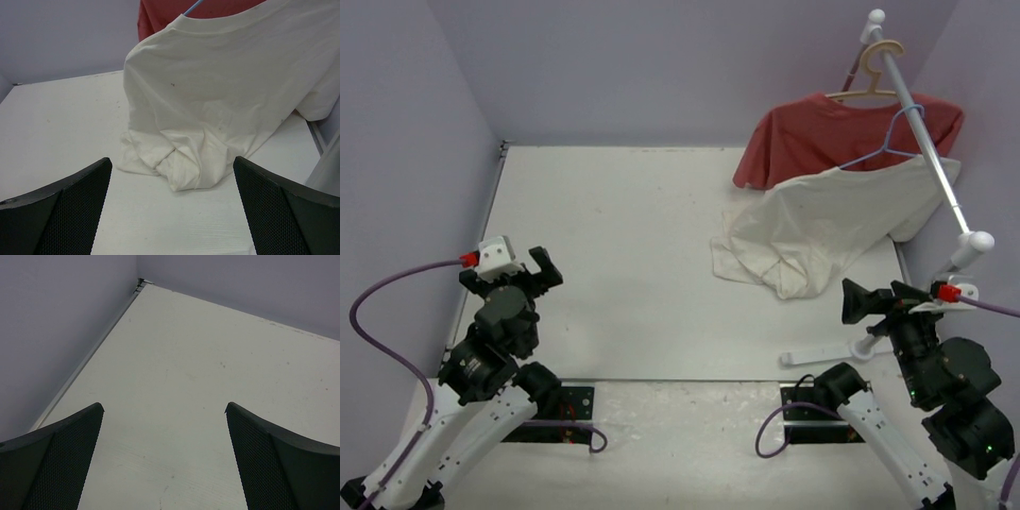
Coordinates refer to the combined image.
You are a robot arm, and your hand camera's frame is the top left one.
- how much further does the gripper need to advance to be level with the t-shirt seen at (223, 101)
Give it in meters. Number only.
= 0.256
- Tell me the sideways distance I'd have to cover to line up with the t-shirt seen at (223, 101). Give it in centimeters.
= right 10.7
